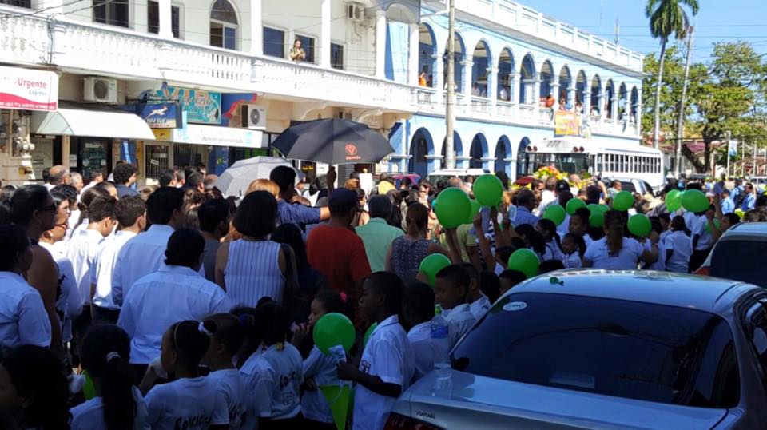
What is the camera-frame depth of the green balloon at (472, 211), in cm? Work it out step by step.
Edges: (473, 199), (465, 224)
Actual size across the line of sight: about 25.9 cm
Size in the image = sqrt((473 - 465)^2 + (224 - 199)^2) = 26 px
Focal length: about 830 px
Depth = focal length * actual size / size in the image = 830 * 25.9 / 26 = 826.8 cm
